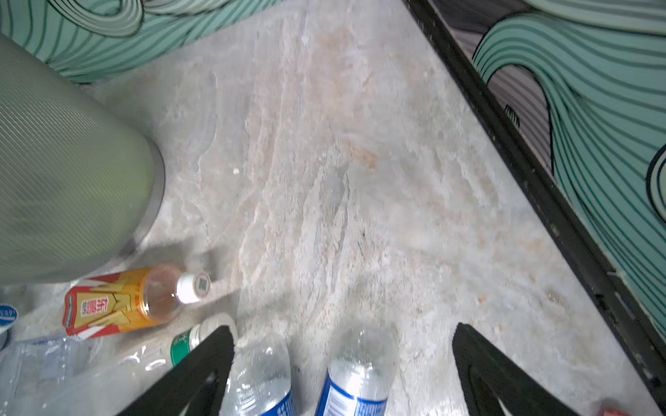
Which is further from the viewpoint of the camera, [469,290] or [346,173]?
[346,173]

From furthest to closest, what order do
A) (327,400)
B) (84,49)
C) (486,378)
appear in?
(84,49)
(327,400)
(486,378)

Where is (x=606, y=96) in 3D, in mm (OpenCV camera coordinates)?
(254, -98, 224)

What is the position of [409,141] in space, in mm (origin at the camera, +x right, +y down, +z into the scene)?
(86, -75, 297)

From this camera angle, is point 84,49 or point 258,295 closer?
point 258,295

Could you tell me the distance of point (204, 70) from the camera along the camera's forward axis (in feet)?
1.229

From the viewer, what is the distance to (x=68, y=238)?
0.235 metres

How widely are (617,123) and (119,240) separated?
548mm

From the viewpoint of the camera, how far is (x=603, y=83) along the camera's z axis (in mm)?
223

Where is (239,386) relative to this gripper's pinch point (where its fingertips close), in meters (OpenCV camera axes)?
(-0.085, 0.094, 0.103)

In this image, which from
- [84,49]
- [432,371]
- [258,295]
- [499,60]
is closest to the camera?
[432,371]

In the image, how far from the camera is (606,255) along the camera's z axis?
27.8cm

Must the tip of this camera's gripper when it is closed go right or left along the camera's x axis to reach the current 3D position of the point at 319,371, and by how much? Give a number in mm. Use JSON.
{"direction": "left", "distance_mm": 22}

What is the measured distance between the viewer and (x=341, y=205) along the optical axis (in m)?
0.286

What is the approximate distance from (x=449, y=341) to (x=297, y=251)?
0.182 m

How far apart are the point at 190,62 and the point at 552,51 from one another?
0.497 metres

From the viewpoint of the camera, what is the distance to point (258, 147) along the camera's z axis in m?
0.324

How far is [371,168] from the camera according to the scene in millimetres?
294

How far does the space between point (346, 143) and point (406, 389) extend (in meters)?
0.264

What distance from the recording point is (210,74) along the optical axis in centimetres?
37.1

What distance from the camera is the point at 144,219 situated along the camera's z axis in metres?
0.299

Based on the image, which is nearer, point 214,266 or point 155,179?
point 214,266

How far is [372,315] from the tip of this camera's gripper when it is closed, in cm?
17.0

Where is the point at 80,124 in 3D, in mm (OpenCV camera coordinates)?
(-257, -74, 230)

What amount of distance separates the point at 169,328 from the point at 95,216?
0.459 ft

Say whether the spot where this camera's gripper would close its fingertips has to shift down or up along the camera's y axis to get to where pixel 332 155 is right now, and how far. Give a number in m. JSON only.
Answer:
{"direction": "up", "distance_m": 0.110}

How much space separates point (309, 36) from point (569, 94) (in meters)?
0.345
